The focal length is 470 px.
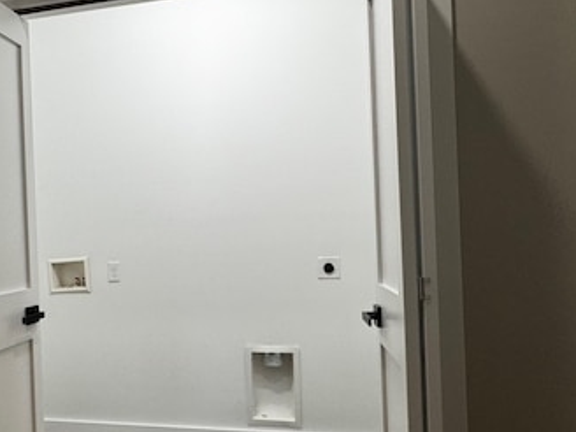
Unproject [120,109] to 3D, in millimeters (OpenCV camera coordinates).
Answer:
(-1089, -679, 2856)

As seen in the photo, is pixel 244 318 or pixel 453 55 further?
pixel 244 318

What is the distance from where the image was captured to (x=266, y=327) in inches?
110

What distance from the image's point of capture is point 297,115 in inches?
112

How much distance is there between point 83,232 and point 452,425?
2.29 meters

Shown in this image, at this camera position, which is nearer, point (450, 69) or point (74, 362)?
point (450, 69)

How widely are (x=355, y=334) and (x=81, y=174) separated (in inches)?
77.0

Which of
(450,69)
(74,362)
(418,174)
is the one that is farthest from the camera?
(74,362)

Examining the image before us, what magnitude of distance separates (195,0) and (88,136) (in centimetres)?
107

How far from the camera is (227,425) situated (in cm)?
274

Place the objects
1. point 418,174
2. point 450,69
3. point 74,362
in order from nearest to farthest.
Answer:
point 418,174
point 450,69
point 74,362

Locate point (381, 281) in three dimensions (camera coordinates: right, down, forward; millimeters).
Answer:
(282, 218, 1596)

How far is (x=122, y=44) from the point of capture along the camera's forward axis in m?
2.87

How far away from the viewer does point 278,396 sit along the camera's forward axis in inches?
110

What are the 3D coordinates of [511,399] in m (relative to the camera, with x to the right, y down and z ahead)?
(0.67, 0.58, 1.62)

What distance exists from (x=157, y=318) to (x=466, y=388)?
1.82 m

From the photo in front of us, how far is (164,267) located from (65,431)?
126cm

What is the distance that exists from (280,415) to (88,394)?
1222mm

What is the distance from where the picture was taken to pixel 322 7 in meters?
2.85

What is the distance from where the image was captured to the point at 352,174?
281 centimetres

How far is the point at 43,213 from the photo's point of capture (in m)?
2.83

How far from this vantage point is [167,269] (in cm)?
281

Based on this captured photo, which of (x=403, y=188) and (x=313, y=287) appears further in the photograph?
(x=313, y=287)
